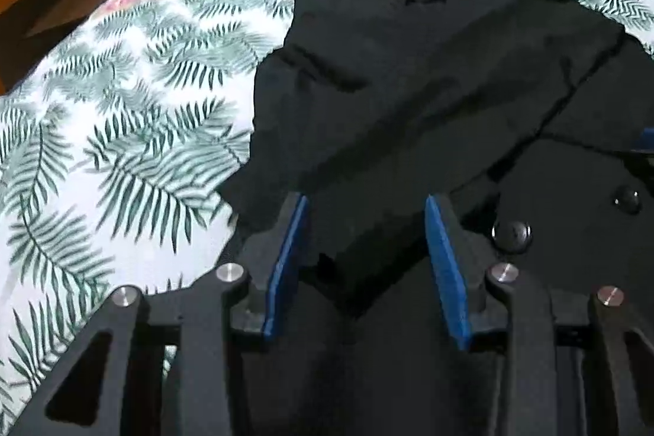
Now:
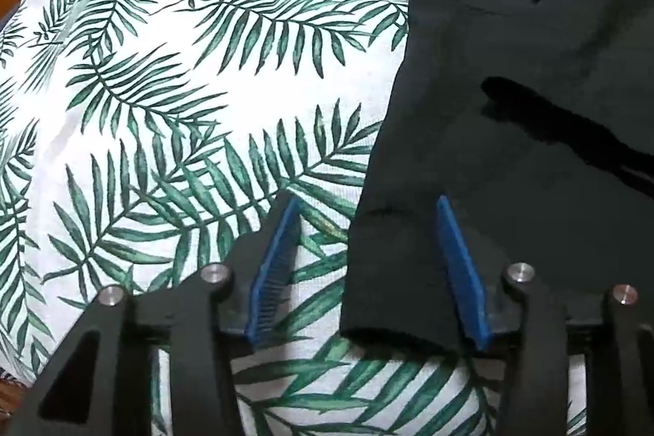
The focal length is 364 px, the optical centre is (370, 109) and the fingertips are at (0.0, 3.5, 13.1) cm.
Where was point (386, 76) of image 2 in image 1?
[216, 256]
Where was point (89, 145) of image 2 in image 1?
[27, 294]
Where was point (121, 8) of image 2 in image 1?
[45, 165]
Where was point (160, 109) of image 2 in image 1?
[71, 269]
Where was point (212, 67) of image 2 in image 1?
[107, 232]
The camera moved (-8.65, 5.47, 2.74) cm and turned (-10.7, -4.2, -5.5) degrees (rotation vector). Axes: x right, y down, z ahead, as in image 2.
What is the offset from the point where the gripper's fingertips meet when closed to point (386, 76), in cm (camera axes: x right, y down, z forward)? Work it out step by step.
Same point in image 1: (216, 256)
Lens distortion: too large to triangulate
Depth by eye: about 17.3 cm
Right of the camera = (x - centre x) * depth / focal length = (386 - 370) * 17.3 / 364 = 0.8 cm
Down from the camera = (y - centre y) * depth / focal length = (76 - 109) * 17.3 / 364 = -1.6 cm
Offset = (right, down, depth) - fingertips = (0.8, -1.6, 17.3) - (0.0, 3.5, 13.1) = (0.8, -5.1, 4.2) cm
Between the fingers? no
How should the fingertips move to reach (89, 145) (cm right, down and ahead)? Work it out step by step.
Same point in image 1: (27, 294)
Lens distortion: too large to triangulate
Depth by eye: about 13.9 cm
Right of the camera: about -13.8 cm
Down from the camera: about 1.8 cm
Offset = (right, down, depth) - fingertips = (-13.8, 1.8, 13.9) - (0.0, 3.5, 13.1) = (-13.8, -1.7, 0.8) cm
Between the fingers? no
